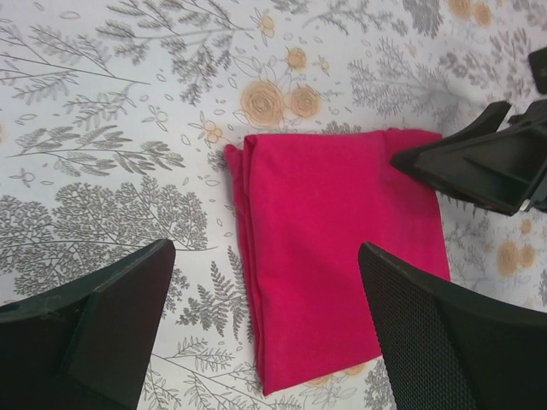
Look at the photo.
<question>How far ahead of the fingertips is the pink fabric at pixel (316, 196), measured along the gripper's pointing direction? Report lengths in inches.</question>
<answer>4.0 inches</answer>
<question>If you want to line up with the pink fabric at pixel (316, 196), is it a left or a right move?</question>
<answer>right</answer>
